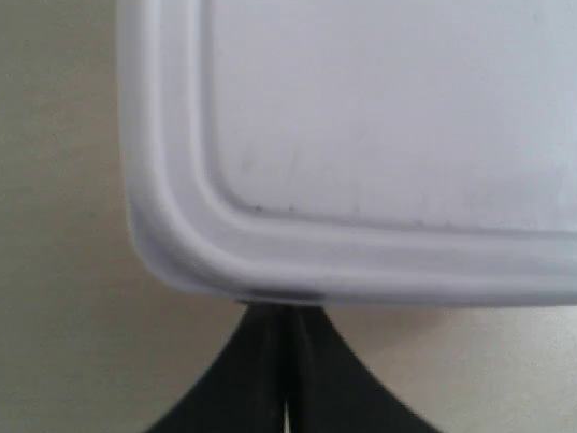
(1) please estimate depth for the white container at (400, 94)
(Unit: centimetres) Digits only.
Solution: 17.8
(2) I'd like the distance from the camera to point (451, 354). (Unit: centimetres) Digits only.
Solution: 19.1
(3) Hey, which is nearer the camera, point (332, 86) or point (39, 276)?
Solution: point (39, 276)
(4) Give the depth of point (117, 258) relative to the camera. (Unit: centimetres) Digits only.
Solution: 15.4
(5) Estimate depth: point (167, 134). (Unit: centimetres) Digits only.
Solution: 15.6
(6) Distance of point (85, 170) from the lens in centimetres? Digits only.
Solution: 15.2
